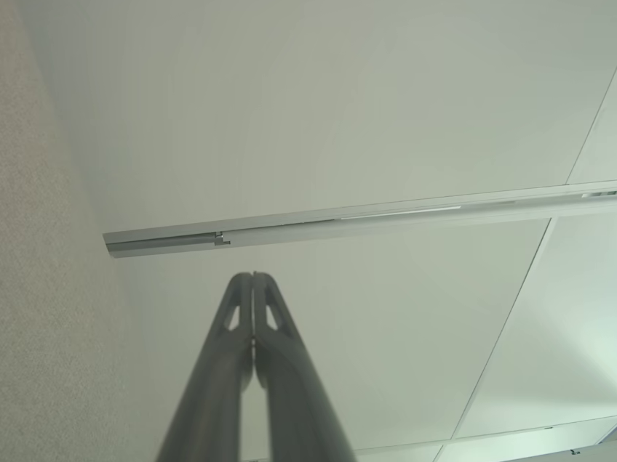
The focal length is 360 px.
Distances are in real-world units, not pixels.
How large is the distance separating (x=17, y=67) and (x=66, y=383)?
0.254 meters

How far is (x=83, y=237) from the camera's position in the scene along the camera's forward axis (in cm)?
32.7

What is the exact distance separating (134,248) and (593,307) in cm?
118.5

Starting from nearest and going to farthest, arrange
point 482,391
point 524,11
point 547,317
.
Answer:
point 524,11 < point 547,317 < point 482,391

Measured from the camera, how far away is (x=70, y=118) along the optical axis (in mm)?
535

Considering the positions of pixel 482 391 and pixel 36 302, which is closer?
pixel 36 302

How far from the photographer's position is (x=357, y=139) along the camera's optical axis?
2.245 feet

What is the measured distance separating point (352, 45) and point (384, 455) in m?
1.320

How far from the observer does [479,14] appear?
0.602 m

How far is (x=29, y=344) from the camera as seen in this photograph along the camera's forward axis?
211 mm

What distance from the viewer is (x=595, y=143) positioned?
0.771m

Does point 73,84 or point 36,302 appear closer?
point 36,302

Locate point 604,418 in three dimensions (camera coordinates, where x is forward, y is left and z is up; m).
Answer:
(1.427, -1.117, -0.711)

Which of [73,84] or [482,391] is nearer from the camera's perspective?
[73,84]

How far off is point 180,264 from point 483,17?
68.6 cm

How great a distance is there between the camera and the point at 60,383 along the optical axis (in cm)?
23.8

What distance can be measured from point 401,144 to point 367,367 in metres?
0.619

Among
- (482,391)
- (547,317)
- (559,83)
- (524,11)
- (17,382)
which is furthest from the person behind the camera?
(482,391)

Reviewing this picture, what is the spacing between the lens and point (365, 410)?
1.108m

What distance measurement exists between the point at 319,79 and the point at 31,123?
1.474ft

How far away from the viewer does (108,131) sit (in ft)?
1.842

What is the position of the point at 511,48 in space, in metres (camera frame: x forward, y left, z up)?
(0.640, -0.323, 0.295)

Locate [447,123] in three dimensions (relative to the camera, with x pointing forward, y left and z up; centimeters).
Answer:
(69.7, -24.5, 19.3)
